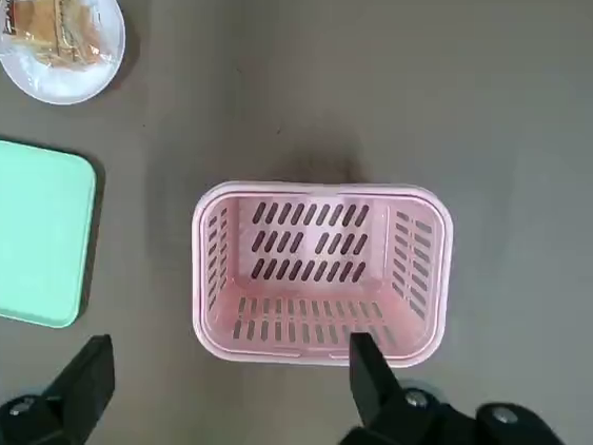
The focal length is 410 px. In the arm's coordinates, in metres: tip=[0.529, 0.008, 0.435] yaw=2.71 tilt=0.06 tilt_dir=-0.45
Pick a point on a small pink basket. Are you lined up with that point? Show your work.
Small pink basket: at (301, 266)
Where the gripper would land: (270, 197)
Gap right in the image ≈ 0.045 m
Gap up in the image ≈ -0.100 m
Image right, in the arm's axes = (cos(yaw), sin(yaw)) = (cos(2.71), sin(2.71)) = (-0.908, 0.418)
Image up, in the arm's axes = (-sin(yaw), cos(yaw)) = (-0.418, -0.908)
Move = gap right × image right + gap up × image up = 0.045 × (-0.908, 0.418) + (-0.100) × (-0.418, -0.908) = (0.001, 0.110) m
Target = tip + move = (0.529, 0.008) + (0.001, 0.110) = (0.530, 0.118) m
Length of the move = √(0.001² + 0.110²) = 0.110 m
Lined up (within 0.02 m)? 0.110 ≥ 0.02, so no
